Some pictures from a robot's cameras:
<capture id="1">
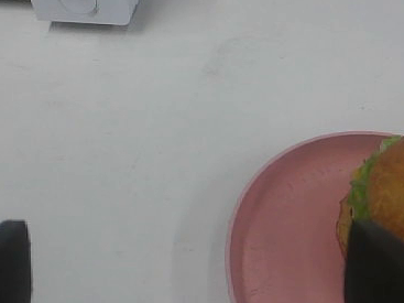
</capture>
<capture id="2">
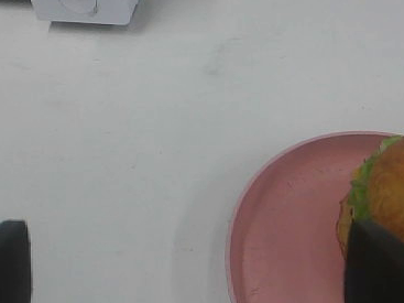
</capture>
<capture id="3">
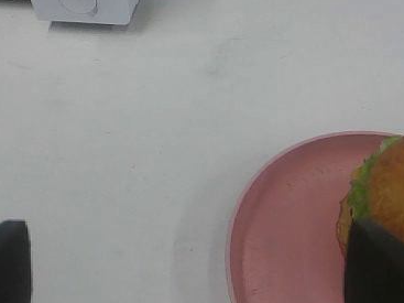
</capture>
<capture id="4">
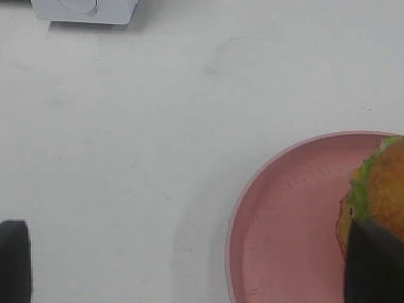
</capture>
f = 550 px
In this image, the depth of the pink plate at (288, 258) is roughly 38.5 cm.
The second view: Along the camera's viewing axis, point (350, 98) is 48.0 cm out.
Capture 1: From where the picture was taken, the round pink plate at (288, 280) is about 37.6 cm away.
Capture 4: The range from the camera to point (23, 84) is 49.8 cm.
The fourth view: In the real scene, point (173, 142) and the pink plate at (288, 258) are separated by 13.5 cm, point to point.
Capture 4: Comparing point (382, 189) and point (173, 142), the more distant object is point (173, 142).
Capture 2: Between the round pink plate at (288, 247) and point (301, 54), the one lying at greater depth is point (301, 54).
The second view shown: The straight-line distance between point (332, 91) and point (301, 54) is 5.4 cm.
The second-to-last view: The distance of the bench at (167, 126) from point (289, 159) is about 11.2 cm.
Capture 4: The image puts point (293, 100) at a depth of 47.9 cm.
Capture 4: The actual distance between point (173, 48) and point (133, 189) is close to 16.4 cm.
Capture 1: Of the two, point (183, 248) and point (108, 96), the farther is point (108, 96).
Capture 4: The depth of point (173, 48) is 52.3 cm.
